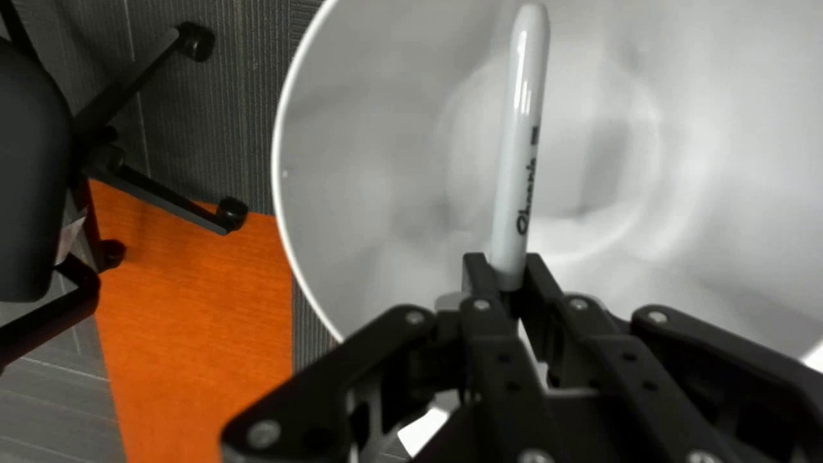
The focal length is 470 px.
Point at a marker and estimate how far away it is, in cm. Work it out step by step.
Pixel: (521, 147)
Edges: (500, 145), (537, 149)
Apparent size = √((537 - 500)² + (149 - 145)²) = 37 px
True size ≈ 1.1 cm
Depth = focal length × true size / apparent size = 470 × 1.1 / 37 = 14.0 cm
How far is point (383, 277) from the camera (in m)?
0.19
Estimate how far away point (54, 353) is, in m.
1.45
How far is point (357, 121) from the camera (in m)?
0.17
